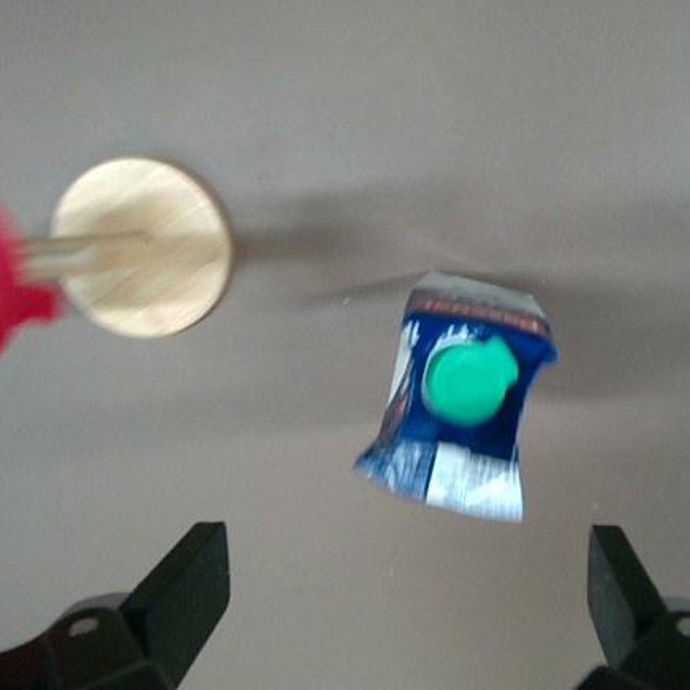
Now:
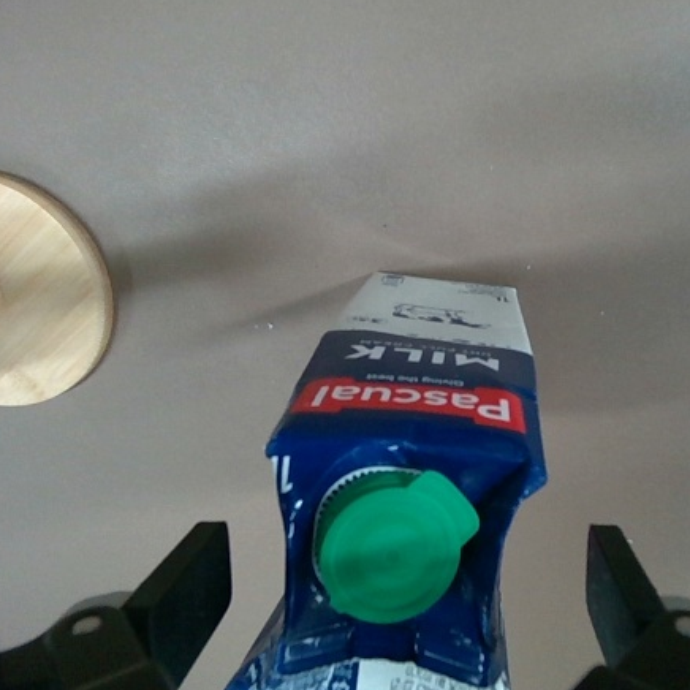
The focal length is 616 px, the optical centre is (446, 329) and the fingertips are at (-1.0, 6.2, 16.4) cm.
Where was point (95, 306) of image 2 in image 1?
[220, 267]
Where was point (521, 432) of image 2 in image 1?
[543, 337]
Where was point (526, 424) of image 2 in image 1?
[545, 338]
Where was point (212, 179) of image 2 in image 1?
[323, 187]
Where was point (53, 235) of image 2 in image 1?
[201, 211]
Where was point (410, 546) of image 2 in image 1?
[479, 378]
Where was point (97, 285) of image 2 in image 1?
[224, 252]
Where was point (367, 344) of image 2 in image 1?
[445, 294]
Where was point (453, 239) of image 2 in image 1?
[491, 254]
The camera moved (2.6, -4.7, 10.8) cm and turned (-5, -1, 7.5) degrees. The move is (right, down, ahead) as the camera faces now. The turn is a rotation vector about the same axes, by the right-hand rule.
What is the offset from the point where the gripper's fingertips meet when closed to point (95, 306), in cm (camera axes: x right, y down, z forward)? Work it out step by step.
Same point in image 1: (220, 267)
Lens distortion: small
Corrected for the turn = (220, 267) rotated by (5, 1, -7.5) degrees = (220, 242)
Disparity in x = 220 - 95 = 125 px
Pixels from centre = 220 - 446 = -226 px
Depth = (focal length * move right - pixels from centre * move ahead) / disparity = (616 * 2.6 - (-226) * 10.8) / 125 = (1601.6 - (-2440.8)) / 125 = 4042.4 / 125 = 32.3 cm
Right of the camera: about -18.6 cm
Down from the camera: about -1.2 cm
Offset = (right, down, depth) - fingertips = (-18.6, -1.2, 32.3) - (-1.0, 6.2, 16.4) = (-17.6, -7.4, 15.9) cm
Between the fingers? no
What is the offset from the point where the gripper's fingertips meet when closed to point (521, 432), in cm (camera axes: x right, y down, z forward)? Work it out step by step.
Same point in image 1: (543, 337)
Lens distortion: small
Corrected for the turn = (543, 337) rotated by (5, 1, -7.5) degrees = (551, 270)
Disparity in y = 270 - 432 = -162 px
Pixels from centre = 270 - 329 = -59 px
Depth = (focal length * move down - pixels from centre * move ahead) / disparity = (616 * (-4.7) - (-59) * 10.8) / (-162) = (-2895.2 - (-637.2)) / (-162) = -2258 / (-162) = 13.9 cm
Right of the camera = (x - centre x) * depth / focal length = (521 - 446) * 13.9 / 616 = 1.7 cm
Down from the camera = (y - centre y) * depth / focal length = (432 - 329) * 13.9 / 616 = 2.3 cm
Offset = (right, down, depth) - fingertips = (1.7, 2.3, 13.9) - (-1.0, 6.2, 16.4) = (2.7, -3.9, -2.5) cm
Between the fingers? no
